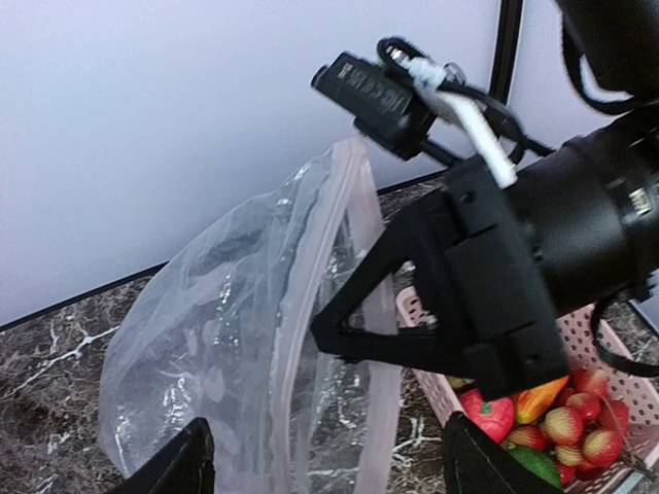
Q: Give the along-axis distance from the fingertip plane to the pink slotted basket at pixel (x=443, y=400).
[1] 15.6 cm [2] 8.9 cm
A: [1]
Q: Test item: indicate whether the pink slotted basket is located left or right of the gripper.
[1] right [2] left
A: [1]
